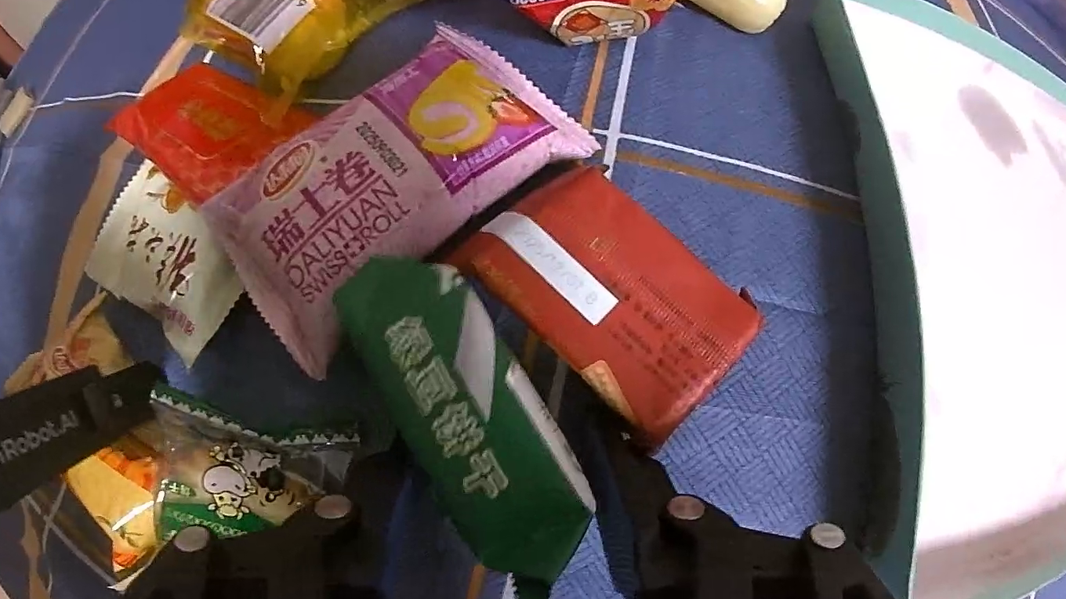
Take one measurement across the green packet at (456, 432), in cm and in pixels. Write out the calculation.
Physical size ≈ 2.5 cm
Edge pixels: (414, 458), (531, 389)
Apparent size = √((531 − 414)² + (458 − 389)²) = 136 px
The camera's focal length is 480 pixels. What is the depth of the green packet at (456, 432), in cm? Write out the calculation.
Distance from the camera = focal length × physical size ÷ apparent size = 480 × 2.5 ÷ 136 = 8.8 cm
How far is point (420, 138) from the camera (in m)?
0.115
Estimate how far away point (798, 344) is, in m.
0.120
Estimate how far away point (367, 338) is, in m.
0.090
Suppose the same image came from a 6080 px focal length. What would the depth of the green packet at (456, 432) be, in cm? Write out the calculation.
Distance from the camera = focal length × physical size ÷ apparent size = 6080 × 2.5 ÷ 136 = 111.8 cm
